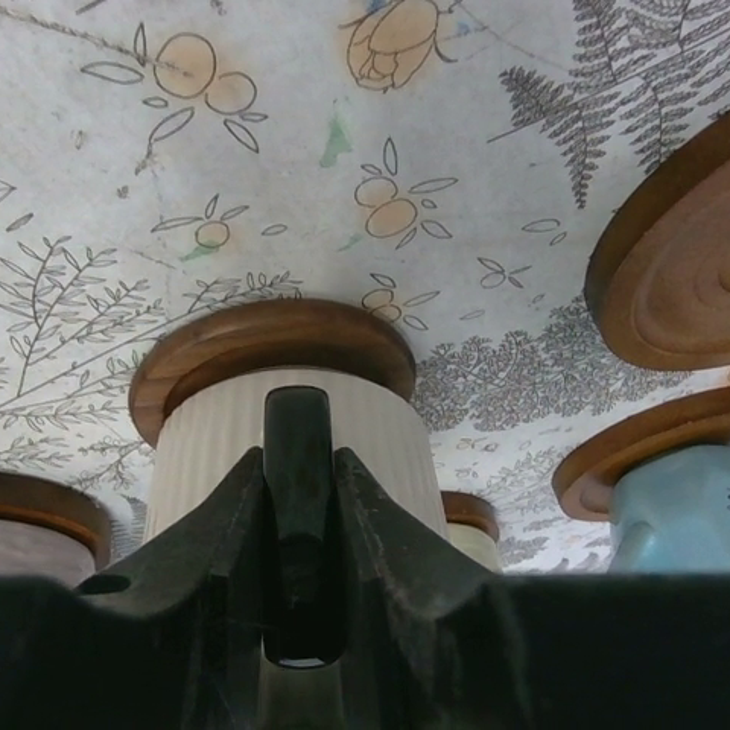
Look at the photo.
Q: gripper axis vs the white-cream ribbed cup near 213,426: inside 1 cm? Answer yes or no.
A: no
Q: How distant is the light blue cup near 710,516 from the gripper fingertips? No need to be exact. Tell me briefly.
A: roughly 19 cm
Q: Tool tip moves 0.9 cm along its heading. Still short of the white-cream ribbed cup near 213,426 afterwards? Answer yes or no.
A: yes
